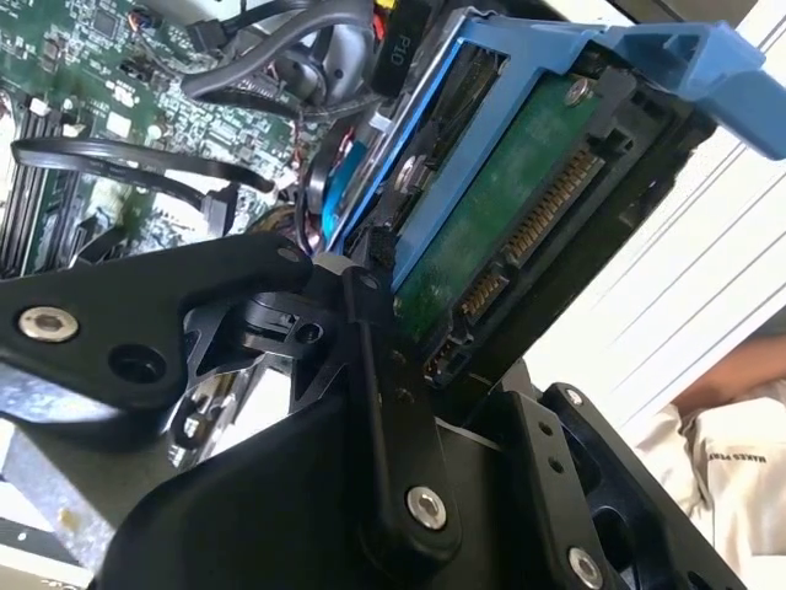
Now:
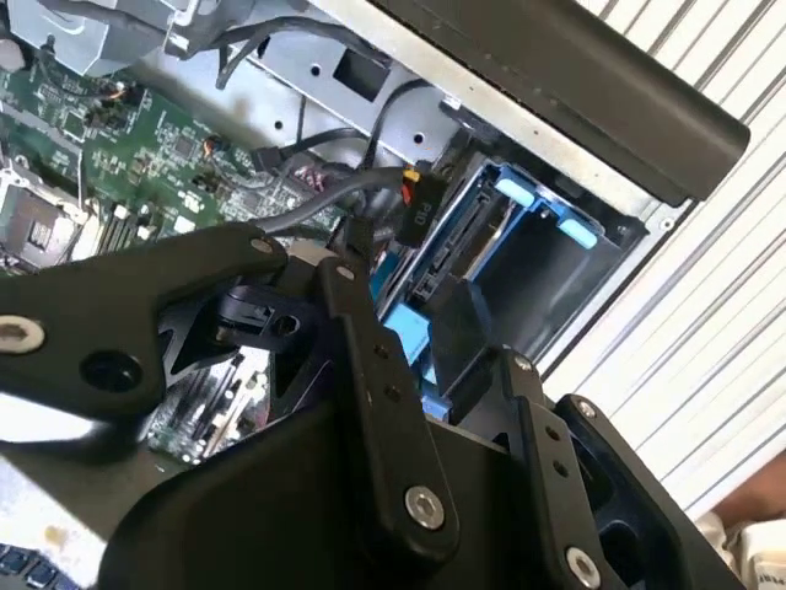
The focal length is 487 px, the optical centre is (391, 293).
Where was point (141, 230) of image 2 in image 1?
[68, 129]
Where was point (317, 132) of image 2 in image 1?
[264, 2]
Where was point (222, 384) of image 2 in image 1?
hidden
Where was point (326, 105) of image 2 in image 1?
out of view
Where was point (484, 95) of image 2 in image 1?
out of view
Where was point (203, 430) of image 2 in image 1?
hidden
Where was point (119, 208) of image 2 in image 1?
[36, 102]
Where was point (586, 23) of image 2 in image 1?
out of view
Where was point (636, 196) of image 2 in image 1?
hidden
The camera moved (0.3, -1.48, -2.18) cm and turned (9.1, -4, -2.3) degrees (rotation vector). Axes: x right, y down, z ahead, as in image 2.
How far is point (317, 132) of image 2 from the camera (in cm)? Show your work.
In image 1: (264, 2)
Lens distortion: small
With the camera's turn undone = (264, 2) rotated by (-9.1, 4, 2.3) degrees = (317, 98)
Disparity in y = 98 - 132 = -34 px
Pixels from centre = 98 - 293 = -195 px
Depth = (focal length * move down - pixels from centre * move ahead) / disparity = (487 * (-1.48) - (-195) * (-2.18)) / (-34) = (-720.76 - 425.1) / (-34) = -1145.86 / (-34) = 33.7 cm
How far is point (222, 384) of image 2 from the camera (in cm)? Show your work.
In image 1: hidden, so can't triangulate
Depth by eye ≈ 39.9 cm
